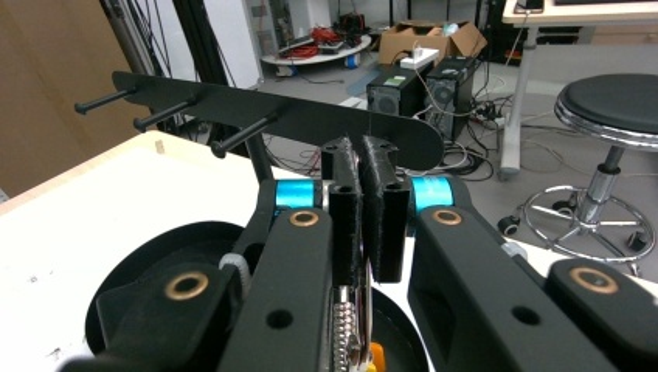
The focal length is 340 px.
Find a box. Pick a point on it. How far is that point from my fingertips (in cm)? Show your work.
Where the fingertips would meet: pixel (355, 205), depth ≈ 11.2 cm
Box: pixel (412, 33), depth ≈ 239.7 cm
Ahead = object depth - fingertip depth = 239.7 - 11.2 = 228.5 cm
Right of the fingertips ≈ 58.4 cm
Down from the fingertips ≈ -109.3 cm
Distance = sqrt(ahead^2 + right^2 + down^2) = sqrt(228.5^2 + 58.4^2 + (-109.3)^2) = 259.9 cm
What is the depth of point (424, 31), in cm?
242.7
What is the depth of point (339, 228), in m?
0.085
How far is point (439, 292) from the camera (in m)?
0.066
